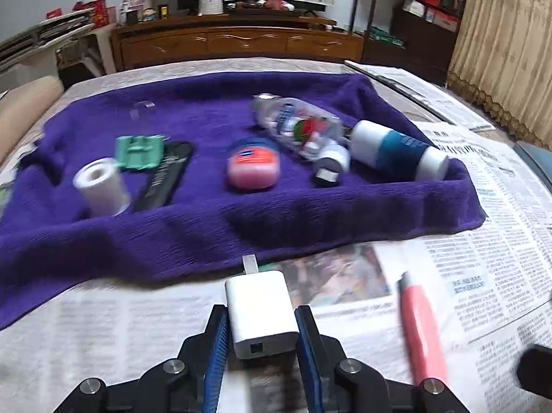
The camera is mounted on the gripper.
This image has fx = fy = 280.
Q: If the white plug adapter were exchanged with the white roll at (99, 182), would the white plug adapter have to travel leftward in the camera's view?
A: yes
Q: If someone said the green binder clip is farther from the camera than the white plug adapter, would they be wrong or right?
A: right
Q: To put a marker next to the pink tube on the side farthest from the green binder clip, should it go on the left or right of the pink tube in the photo?
A: right
Q: Does `assert z(the green binder clip) >= z(the white plug adapter)` pass, with z the distance along the camera's optical axis?
A: yes
Q: If your gaze crosses the photo side to side and lands on the pink tube earlier than the white plug adapter, which edge is it heading toward, left or right?
A: left
Q: Looking at a transparency of this image from its reverse side, is the purple towel at (46, 248) to the right or left?
A: right
